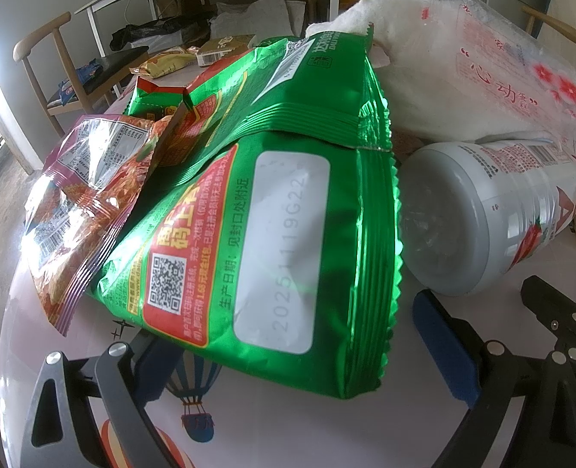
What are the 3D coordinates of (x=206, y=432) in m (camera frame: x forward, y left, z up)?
(0.107, 0.046, -0.106)

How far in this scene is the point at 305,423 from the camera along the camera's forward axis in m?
0.112

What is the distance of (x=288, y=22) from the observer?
3.492 ft

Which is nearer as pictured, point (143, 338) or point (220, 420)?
point (143, 338)

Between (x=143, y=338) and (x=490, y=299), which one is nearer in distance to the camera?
(x=143, y=338)

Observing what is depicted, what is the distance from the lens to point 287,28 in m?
1.081

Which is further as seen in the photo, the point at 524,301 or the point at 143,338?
the point at 524,301

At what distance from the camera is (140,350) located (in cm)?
7.3

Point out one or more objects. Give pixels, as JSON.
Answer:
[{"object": "bottle", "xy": [477, 215]}, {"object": "big green snack bag", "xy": [288, 241]}, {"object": "red-purple wrapper", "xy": [77, 207]}]

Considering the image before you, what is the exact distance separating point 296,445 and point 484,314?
0.140 metres

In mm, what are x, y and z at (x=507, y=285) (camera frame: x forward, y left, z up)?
(139, -156, -39)

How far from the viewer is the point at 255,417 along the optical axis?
0.375 feet

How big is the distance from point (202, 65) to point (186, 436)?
0.406m

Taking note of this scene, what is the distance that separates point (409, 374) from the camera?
11.5 cm

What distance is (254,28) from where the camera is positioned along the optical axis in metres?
1.069

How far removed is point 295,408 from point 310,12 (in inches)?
64.50

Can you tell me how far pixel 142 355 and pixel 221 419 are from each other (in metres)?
0.072

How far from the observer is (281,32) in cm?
109.4
